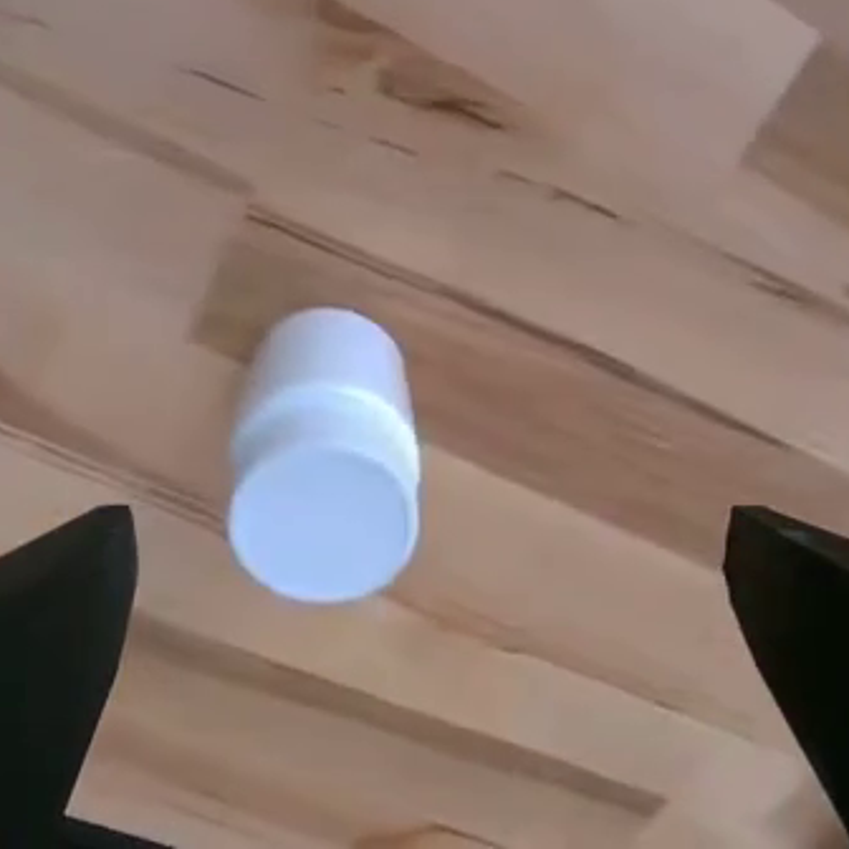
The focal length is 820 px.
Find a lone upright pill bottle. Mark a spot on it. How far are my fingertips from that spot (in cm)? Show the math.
Where the fingertips would meet: pixel (447, 535), depth: about 10.9 cm
Lone upright pill bottle: pixel (319, 456), depth: about 14.8 cm
Ahead = object depth - fingertip depth = 14.8 - 10.9 = 3.9 cm
Right of the fingertips: about -1.9 cm
Down from the fingertips: about -0.8 cm
Total distance = sqrt(ahead^2 + right^2 + down^2) = sqrt(3.9^2 + (-1.9)^2 + (-0.8)^2) = 4.4 cm
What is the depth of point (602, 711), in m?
0.273
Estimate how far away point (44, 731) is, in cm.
8.2
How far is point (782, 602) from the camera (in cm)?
9.4
